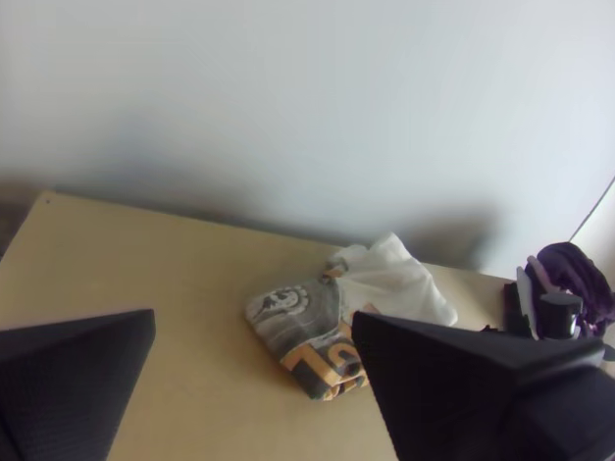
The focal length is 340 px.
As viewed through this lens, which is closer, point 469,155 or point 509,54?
point 509,54

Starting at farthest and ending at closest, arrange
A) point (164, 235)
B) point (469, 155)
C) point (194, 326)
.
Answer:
point (469, 155) > point (164, 235) > point (194, 326)

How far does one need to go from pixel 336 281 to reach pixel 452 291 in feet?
1.10

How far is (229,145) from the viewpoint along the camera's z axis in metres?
0.59

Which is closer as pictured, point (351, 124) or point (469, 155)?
point (351, 124)

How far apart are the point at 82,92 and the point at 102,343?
1.913 ft

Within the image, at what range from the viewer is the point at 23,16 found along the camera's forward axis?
0.33m

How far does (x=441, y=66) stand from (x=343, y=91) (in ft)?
0.65

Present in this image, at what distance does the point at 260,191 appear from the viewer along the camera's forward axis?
0.67 meters

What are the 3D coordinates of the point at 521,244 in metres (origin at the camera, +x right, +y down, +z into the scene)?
(0.694, 0.042, 0.932)

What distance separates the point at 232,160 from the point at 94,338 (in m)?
0.58

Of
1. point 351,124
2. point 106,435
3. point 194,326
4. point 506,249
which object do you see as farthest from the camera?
point 506,249

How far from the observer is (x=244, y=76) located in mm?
508

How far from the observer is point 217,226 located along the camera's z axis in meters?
0.57

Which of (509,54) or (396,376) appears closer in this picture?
(396,376)

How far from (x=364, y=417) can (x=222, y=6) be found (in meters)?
0.62

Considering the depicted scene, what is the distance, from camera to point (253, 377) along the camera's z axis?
1.289 ft

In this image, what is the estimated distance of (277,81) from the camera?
524 millimetres

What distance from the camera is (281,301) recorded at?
0.46 m

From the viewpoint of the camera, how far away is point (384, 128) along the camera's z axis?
61.6 centimetres

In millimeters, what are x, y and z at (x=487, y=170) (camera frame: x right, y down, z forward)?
(436, -141, 719)

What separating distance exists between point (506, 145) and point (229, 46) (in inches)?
24.77

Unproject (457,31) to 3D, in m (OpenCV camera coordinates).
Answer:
(0.285, -0.350, 0.490)
